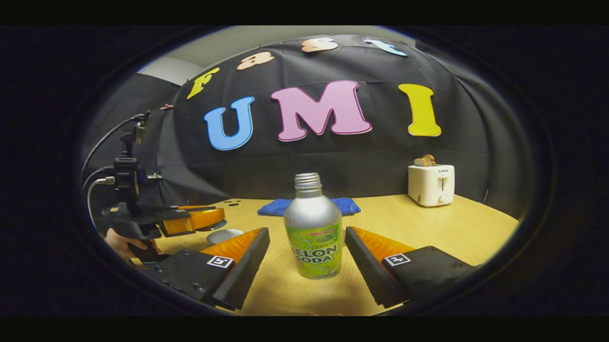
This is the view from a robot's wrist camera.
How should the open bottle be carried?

Upright, so nothing spills.

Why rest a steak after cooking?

So it keeps its juices.

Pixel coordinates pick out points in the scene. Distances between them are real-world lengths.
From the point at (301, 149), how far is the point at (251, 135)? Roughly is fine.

~24 centimetres.

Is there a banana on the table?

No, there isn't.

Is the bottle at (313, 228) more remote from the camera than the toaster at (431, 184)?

No.

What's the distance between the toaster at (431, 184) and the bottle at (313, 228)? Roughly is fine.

~43 centimetres.

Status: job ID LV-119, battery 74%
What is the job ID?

LV-119

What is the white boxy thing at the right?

A toaster.

